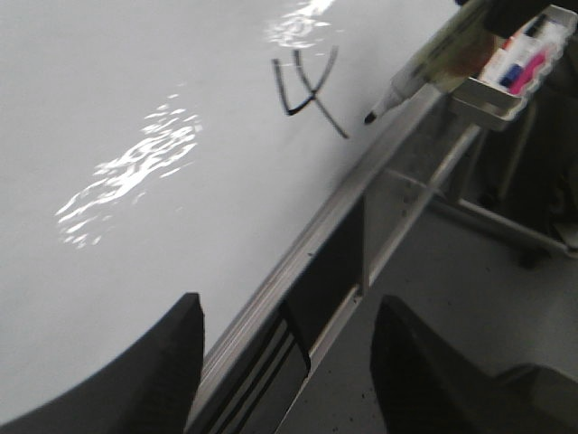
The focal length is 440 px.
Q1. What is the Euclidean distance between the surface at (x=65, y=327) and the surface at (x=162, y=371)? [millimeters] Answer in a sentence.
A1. The distance of the surface at (x=65, y=327) from the surface at (x=162, y=371) is about 182 millimeters.

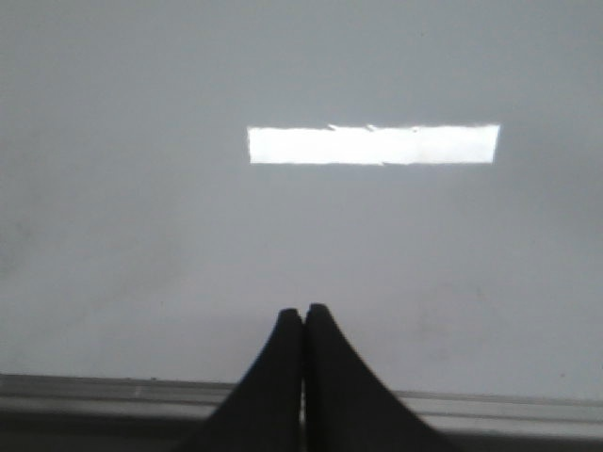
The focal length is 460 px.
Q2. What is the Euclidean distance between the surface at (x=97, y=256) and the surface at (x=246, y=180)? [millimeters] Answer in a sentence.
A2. The distance of the surface at (x=97, y=256) from the surface at (x=246, y=180) is about 97 millimeters.

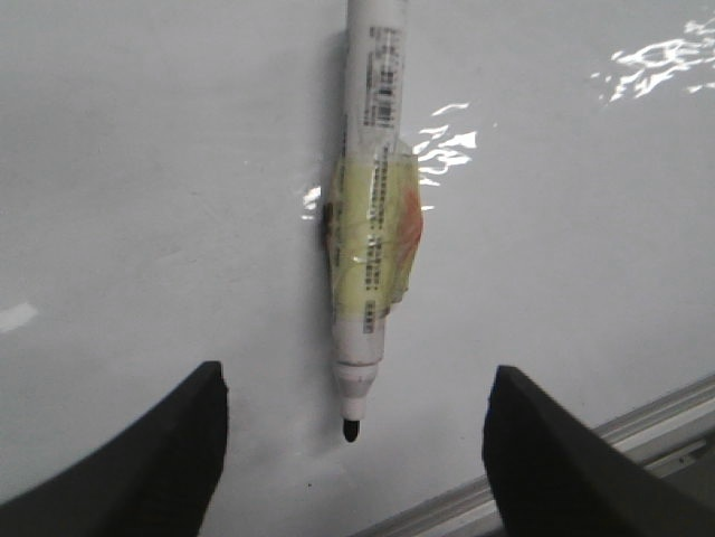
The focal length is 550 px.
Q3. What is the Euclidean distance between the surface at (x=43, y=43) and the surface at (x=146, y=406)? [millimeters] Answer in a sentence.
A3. The distance of the surface at (x=43, y=43) from the surface at (x=146, y=406) is about 109 millimeters.

